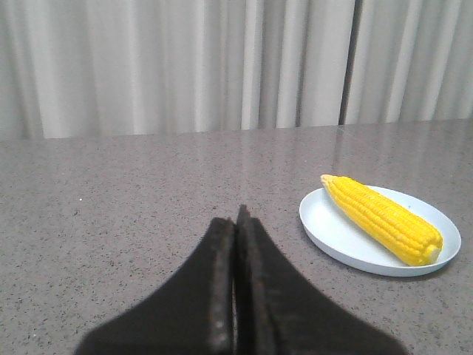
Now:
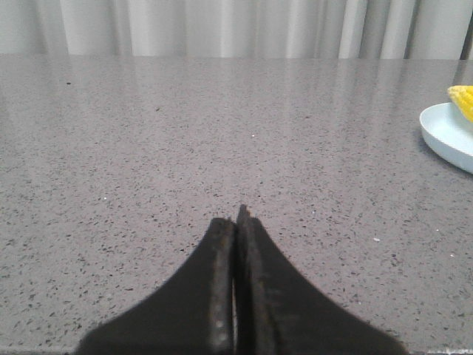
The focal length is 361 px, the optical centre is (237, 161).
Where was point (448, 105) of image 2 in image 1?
[321, 188]
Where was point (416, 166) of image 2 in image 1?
[296, 253]
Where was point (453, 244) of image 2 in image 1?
hidden
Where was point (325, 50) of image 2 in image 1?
[230, 119]
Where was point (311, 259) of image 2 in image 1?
out of view
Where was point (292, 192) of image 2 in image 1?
hidden
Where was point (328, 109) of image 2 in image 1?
[231, 194]
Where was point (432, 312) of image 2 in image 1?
out of view
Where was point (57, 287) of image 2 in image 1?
out of view
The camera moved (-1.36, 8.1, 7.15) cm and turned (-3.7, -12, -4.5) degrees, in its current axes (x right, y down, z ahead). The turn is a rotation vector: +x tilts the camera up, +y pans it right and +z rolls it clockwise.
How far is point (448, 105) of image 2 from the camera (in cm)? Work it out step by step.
In image 1: (321, 188)
Lens distortion: small
Corrected for the turn = (321, 188) rotated by (3.7, 12, 4.5) degrees = (404, 176)
Parallax in y = 176 − 105 = 71 px
Pixels from centre = 176 − 161 = 15 px
Depth = (focal length × move down − pixels from centre × move ahead) / parallax = (361 × 8.1 − 15 × 7.15) / 71 = (2924.1 − 107.25) / 71 = 2816.85 / 71 = 39.7 cm
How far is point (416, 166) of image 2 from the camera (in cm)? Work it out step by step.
In image 1: (296, 253)
Lens distortion: small
Corrected for the turn = (296, 253) rotated by (3.7, 12, 4.5) degrees = (369, 240)
Parallax in y = 240 − 166 = 74 px
Pixels from centre = 240 − 161 = 79 px
Depth = (focal length × move down − pixels from centre × move ahead) / parallax = (361 × 8.1 − 79 × 7.15) / 74 = (2924.1 − 564.85) / 74 = 2359.25 / 74 = 31.9 cm
